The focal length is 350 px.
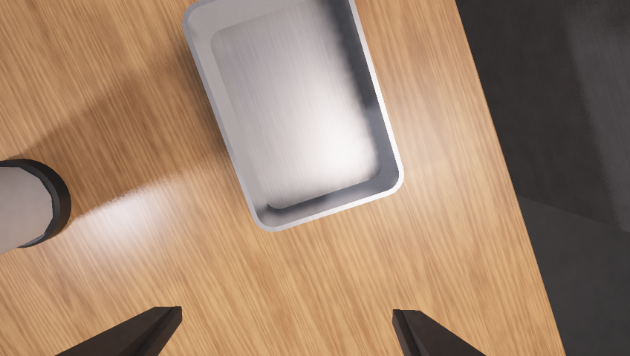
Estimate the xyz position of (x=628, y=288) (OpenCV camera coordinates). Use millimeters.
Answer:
(1200, 425, 1333)

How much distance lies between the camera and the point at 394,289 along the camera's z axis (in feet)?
1.281

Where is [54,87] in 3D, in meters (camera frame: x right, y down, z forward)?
(-0.260, -0.090, 0.348)

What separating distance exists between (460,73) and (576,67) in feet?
1.512

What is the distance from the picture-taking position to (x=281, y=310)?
1.281 ft

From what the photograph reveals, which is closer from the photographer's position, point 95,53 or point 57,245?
point 95,53

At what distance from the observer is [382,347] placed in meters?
0.401

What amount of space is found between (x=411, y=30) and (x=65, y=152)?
1.226 ft

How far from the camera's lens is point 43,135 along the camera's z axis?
354 millimetres

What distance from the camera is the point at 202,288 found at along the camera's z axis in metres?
0.384

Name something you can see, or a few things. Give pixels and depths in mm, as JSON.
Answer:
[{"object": "bin", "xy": [295, 105], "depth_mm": 354}]

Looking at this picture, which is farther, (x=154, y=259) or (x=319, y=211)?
(x=154, y=259)

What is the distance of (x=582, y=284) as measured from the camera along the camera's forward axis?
1.325 m

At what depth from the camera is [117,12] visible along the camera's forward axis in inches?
13.33

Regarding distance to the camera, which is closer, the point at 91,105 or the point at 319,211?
the point at 319,211

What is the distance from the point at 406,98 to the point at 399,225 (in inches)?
5.36

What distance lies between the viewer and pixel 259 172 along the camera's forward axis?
363 mm

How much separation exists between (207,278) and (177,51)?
240 mm
